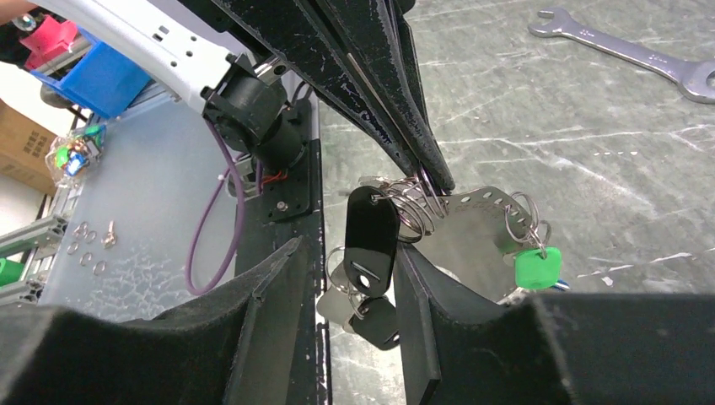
**Tell the distance of the fingers tips to the wrench at (x=689, y=73).
[1] 0.40 metres [2] 0.60 metres [3] 0.18 metres [4] 0.27 metres**
[1] 0.40 metres

**Distance between end-effector fingertips and the black-framed key tag at (x=373, y=219)?
[1] 0.07 metres [2] 0.04 metres [3] 0.02 metres [4] 0.12 metres**
[3] 0.02 metres

**State the lateral offset of the black tag at (x=376, y=326) with respect to the gripper tips. Round it.**
right by 0.01 metres

